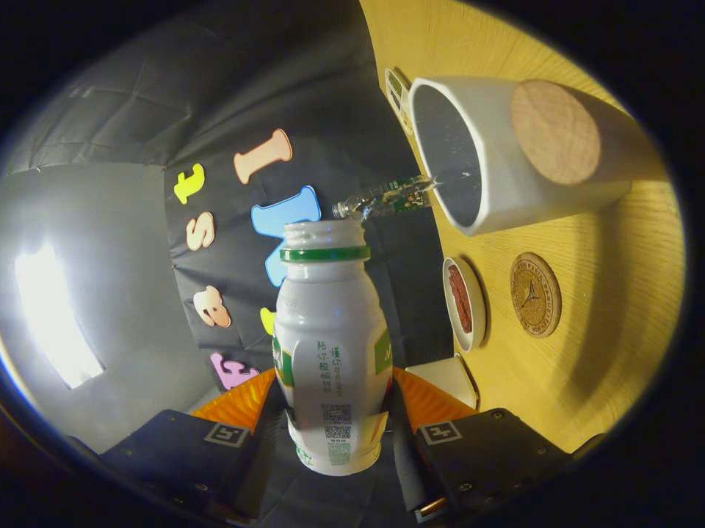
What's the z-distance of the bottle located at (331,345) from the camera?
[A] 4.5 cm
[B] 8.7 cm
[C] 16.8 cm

B

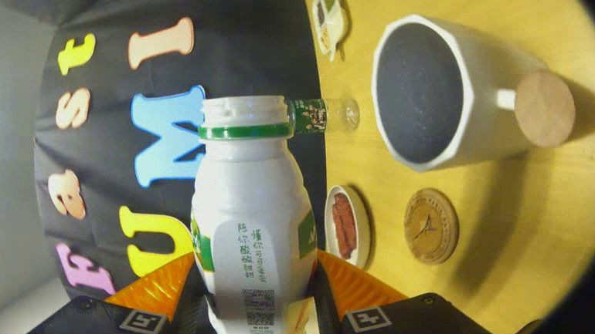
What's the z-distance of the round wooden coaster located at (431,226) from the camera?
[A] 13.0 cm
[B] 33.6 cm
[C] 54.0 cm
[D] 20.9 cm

D

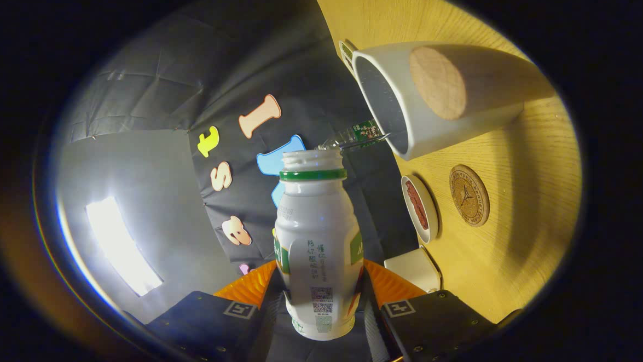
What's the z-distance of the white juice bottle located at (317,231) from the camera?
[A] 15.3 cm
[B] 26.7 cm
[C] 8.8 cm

C

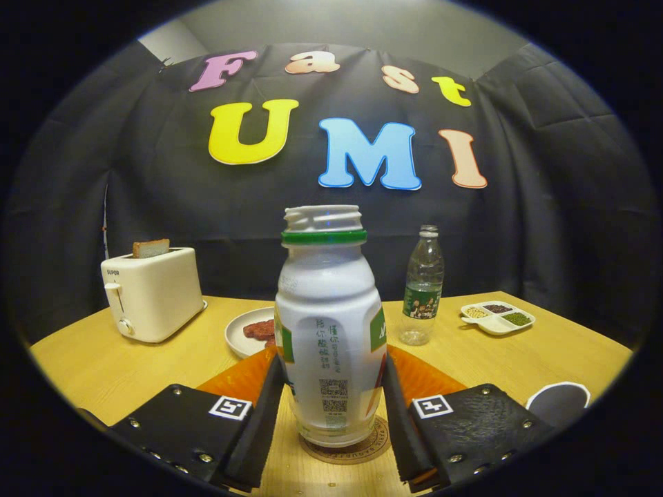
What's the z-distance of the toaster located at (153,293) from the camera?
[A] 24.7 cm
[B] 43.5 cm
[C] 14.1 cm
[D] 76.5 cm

A

